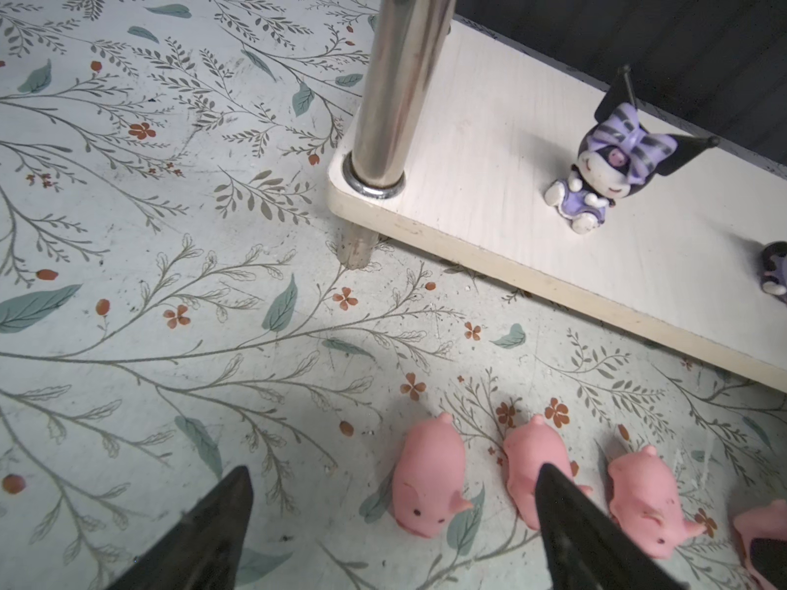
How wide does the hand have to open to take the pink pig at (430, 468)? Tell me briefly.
Measured across, the pink pig at (430, 468) comes to 3.3 cm.

